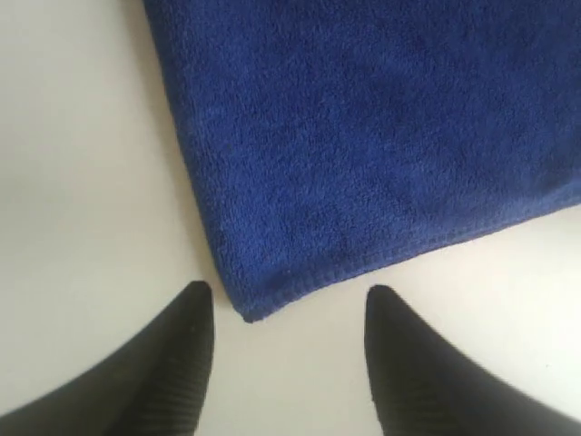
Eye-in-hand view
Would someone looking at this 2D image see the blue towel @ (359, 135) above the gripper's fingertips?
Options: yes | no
yes
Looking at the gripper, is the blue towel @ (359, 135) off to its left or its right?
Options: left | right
right
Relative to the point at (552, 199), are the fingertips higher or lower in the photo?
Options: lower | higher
lower
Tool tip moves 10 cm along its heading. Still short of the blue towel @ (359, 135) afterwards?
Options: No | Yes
No
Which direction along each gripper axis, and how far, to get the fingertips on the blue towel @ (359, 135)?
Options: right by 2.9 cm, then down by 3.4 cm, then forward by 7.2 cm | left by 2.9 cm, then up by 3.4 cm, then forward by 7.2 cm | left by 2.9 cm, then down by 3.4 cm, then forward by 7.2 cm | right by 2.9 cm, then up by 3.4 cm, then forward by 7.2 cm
right by 2.9 cm, then up by 3.4 cm, then forward by 7.2 cm
